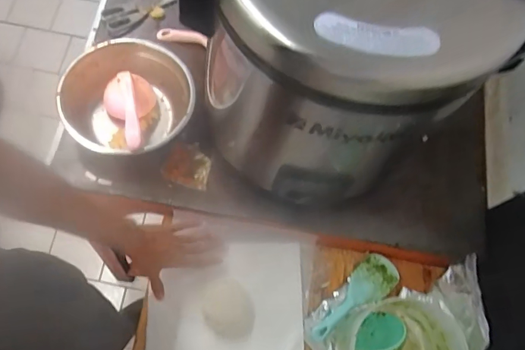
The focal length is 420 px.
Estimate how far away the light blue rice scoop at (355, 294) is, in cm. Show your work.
Edges: (309, 335), (394, 265)
Physical size ≈ 19.4 cm
Apparent size = √((394 - 309)² + (335 - 265)²) = 110 px
Depth = focal length · physical size / apparent size = 420 · 19.4 / 110 = 74.1 cm
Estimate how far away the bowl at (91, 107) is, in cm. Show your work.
Edges: (56, 97), (196, 97)
Physical size ≈ 25.6 cm
Apparent size = 196 - 56 = 140 px
Depth = focal length · physical size / apparent size = 420 · 25.6 / 140 = 76.8 cm
